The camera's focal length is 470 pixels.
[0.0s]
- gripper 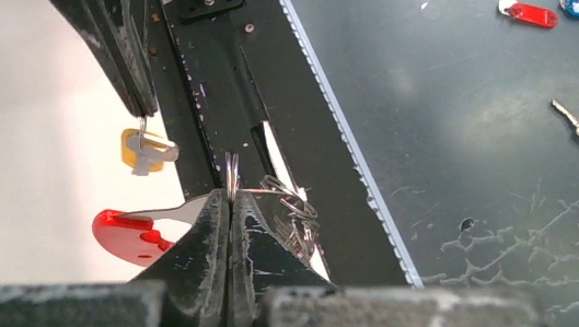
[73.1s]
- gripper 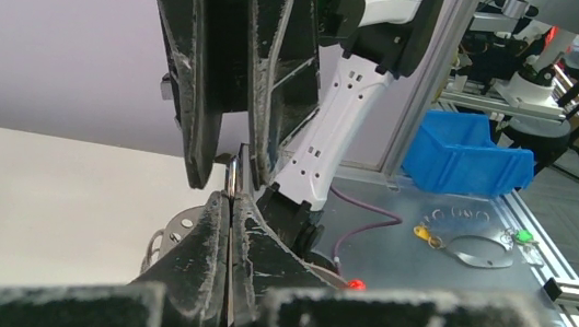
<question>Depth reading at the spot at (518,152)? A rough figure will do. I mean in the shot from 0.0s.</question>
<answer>45 cm.</answer>
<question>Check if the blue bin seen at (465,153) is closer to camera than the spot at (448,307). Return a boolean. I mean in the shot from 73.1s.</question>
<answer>False</answer>
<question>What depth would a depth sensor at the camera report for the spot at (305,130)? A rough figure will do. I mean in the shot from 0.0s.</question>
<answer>44 cm.</answer>
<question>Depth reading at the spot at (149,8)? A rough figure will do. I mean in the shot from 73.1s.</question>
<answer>76 cm.</answer>
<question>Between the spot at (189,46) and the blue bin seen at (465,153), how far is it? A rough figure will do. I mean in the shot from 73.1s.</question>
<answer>83 cm.</answer>
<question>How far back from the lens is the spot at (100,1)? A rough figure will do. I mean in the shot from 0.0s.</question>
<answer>16 cm.</answer>
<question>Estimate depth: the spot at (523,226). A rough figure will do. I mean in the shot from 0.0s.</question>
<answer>42 cm.</answer>
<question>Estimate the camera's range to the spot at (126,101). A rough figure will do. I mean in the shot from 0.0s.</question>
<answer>19 cm.</answer>
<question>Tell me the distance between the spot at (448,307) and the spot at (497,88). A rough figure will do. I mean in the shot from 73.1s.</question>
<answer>153 cm.</answer>
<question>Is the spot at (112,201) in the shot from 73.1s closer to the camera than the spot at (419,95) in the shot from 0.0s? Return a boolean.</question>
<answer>False</answer>
